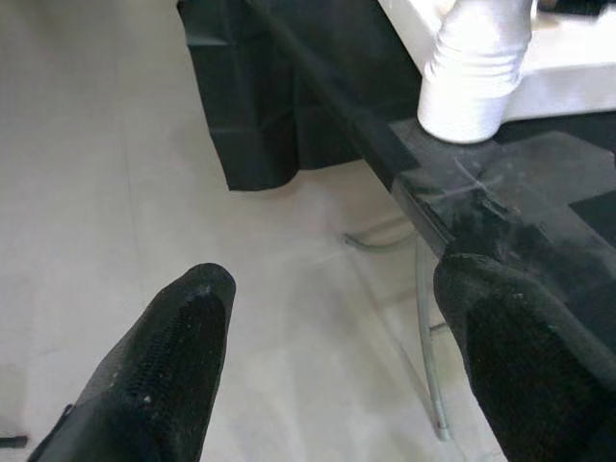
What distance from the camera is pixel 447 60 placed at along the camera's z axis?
0.761ft

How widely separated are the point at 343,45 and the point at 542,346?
35.2 centimetres

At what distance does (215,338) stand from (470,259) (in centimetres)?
5.8

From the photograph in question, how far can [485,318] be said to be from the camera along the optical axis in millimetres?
77

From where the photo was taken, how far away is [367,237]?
1.031m

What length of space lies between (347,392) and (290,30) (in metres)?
0.668

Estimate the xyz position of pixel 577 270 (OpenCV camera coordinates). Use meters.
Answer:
(0.132, 0.020, 0.194)

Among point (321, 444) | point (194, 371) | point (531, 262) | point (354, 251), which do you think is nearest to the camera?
point (194, 371)

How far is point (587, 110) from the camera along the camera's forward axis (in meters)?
0.264

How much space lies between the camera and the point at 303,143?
928 millimetres

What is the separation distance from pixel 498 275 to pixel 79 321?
100.2 cm

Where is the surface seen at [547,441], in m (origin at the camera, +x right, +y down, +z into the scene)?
(0.037, 0.034, 0.062)

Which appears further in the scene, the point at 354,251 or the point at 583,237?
the point at 354,251

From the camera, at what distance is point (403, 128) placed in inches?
10.84

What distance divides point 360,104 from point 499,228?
14.4 centimetres

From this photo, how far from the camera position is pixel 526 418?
0.217 ft

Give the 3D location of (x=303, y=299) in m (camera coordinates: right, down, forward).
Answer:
(-0.019, 0.162, 0.914)

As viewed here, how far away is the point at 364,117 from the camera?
28.9 centimetres

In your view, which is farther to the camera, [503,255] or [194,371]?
[503,255]

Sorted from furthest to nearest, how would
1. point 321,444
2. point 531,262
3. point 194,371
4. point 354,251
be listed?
point 354,251 > point 321,444 > point 531,262 > point 194,371

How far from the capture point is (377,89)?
1.017 feet

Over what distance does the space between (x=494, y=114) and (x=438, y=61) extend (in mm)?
47
